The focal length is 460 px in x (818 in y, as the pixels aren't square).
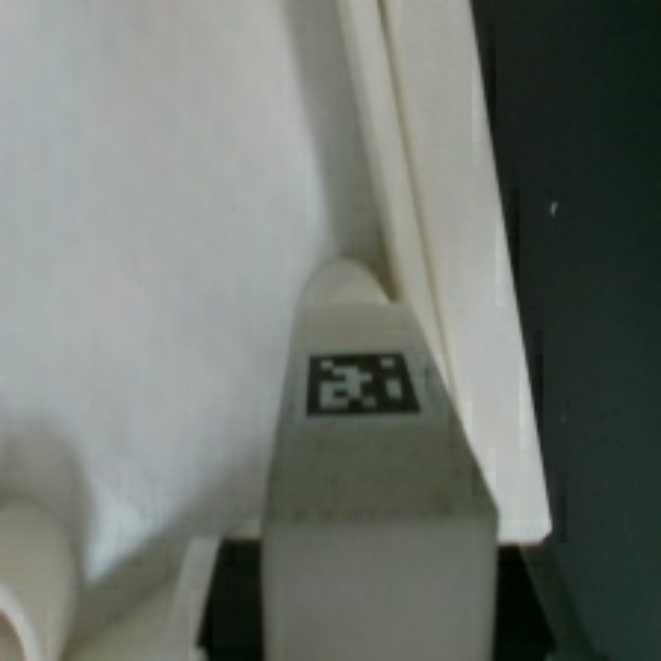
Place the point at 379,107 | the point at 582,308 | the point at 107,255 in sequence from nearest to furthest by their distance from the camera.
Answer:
the point at 379,107
the point at 107,255
the point at 582,308

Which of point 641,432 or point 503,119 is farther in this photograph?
point 641,432

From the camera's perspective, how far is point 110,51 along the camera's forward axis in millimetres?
133

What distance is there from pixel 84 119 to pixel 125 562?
3.14 inches

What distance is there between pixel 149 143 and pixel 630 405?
0.558 ft

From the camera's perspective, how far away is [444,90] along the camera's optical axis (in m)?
0.118

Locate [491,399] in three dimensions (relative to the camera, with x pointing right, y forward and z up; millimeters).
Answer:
(44, 132, -12)

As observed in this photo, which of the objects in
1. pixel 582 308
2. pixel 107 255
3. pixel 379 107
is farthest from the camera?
pixel 582 308

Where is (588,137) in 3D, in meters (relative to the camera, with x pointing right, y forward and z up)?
(0.083, 0.153, 0.035)

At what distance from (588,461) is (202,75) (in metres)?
0.151

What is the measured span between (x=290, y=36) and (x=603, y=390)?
5.02 inches

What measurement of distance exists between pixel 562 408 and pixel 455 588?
0.405 feet

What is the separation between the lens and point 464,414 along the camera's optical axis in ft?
0.435

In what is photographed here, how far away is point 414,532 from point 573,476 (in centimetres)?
13.6

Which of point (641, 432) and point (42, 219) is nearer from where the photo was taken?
point (42, 219)

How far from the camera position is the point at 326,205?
145mm

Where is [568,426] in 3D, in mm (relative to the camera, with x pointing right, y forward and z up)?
(83, 166, -20)

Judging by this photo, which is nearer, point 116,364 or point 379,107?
point 379,107

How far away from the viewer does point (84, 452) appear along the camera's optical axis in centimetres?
14.8

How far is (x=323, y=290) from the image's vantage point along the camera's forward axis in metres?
0.140

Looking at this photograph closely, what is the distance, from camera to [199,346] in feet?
0.482

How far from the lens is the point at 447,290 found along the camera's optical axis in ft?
0.415

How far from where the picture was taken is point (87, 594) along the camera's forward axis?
0.155 m
